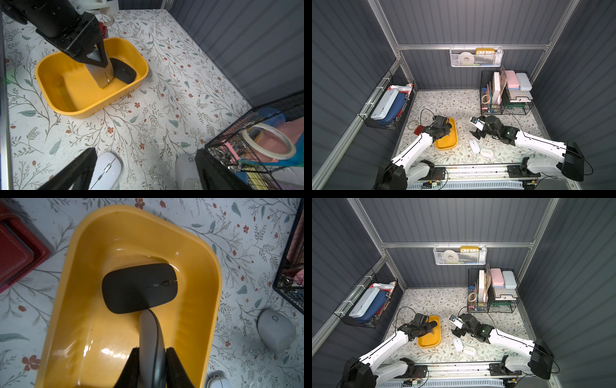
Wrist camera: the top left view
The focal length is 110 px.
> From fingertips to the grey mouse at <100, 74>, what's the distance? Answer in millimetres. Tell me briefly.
My estimate: 227 mm.
